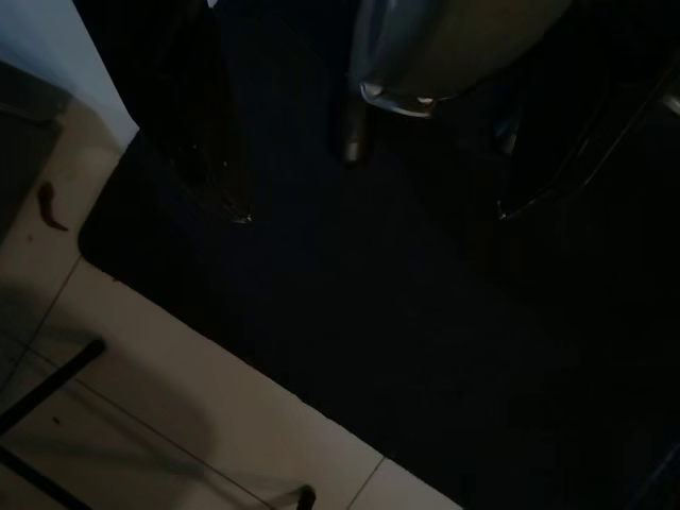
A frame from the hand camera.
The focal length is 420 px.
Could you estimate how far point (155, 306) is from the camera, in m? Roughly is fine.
0.71 m
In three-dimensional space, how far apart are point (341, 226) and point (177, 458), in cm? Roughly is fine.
51 cm
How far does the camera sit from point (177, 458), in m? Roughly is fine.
0.76 m
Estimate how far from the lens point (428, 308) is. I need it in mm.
662 mm
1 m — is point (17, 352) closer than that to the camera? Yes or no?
yes
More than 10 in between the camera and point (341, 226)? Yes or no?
yes
